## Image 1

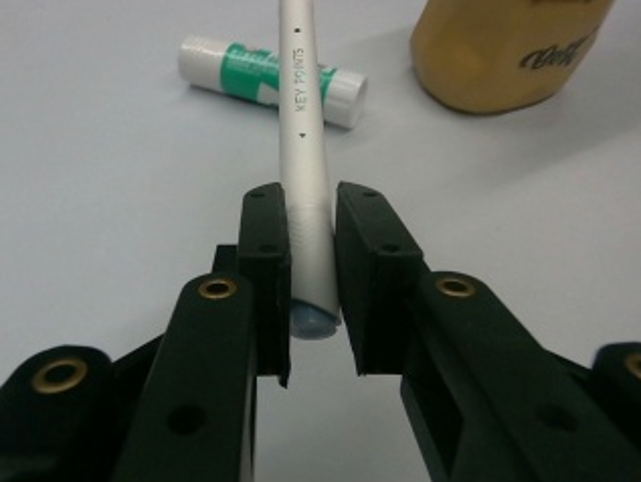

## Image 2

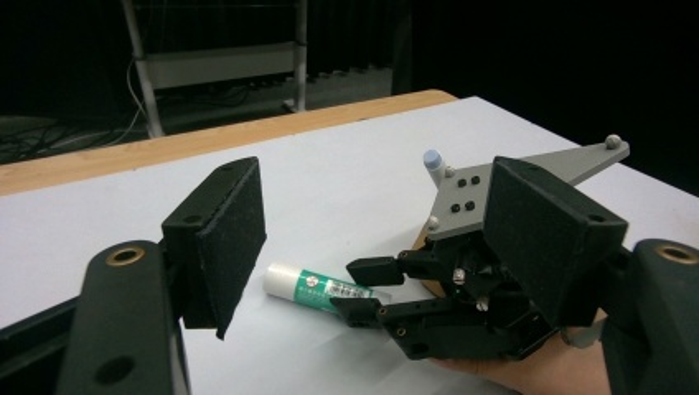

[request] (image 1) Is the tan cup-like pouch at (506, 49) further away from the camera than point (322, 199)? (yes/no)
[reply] yes
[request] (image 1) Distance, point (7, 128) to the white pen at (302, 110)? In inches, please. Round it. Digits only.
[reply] 7
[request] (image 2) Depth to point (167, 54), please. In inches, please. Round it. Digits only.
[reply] 61
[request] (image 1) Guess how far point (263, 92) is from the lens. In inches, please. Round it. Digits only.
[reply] 9
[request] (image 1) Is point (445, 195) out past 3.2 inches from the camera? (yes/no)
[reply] yes
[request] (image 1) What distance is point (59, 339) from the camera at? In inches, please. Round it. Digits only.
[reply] 6
